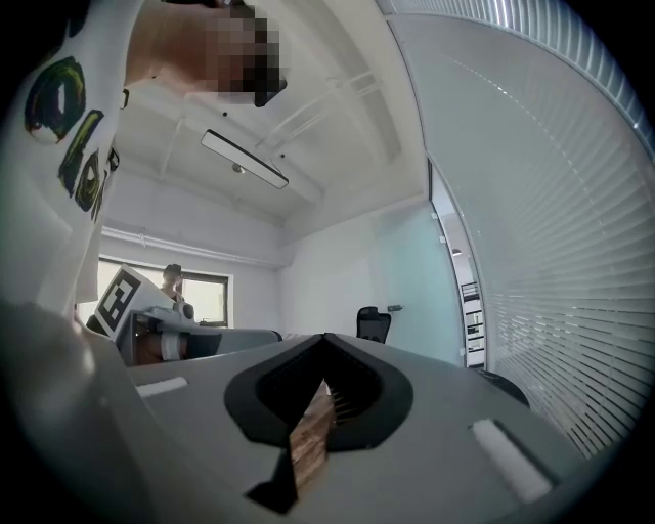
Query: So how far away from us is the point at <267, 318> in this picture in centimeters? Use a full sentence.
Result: The distance from the camera to the point at <267, 318> is 304 cm.
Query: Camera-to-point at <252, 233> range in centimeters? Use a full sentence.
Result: The point at <252, 233> lies at roughly 303 cm from the camera.
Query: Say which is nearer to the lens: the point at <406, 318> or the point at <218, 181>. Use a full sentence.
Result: In this photo, of the point at <406, 318> and the point at <218, 181>, the one closer to the camera is the point at <406, 318>.
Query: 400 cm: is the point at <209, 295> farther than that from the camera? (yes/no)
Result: no
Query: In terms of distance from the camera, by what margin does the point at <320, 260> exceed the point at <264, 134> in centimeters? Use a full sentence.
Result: With the point at <264, 134> set to zero depth, the point at <320, 260> sits at 97 cm.
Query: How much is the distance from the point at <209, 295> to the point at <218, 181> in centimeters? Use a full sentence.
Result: The direct distance between the point at <209, 295> and the point at <218, 181> works out to 217 cm.
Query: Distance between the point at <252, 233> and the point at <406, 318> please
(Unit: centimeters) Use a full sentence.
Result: The real-world distance between the point at <252, 233> and the point at <406, 318> is approximately 316 cm.
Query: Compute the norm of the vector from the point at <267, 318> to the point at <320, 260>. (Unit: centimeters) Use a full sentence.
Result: The real-world distance between the point at <267, 318> and the point at <320, 260> is approximately 171 cm.
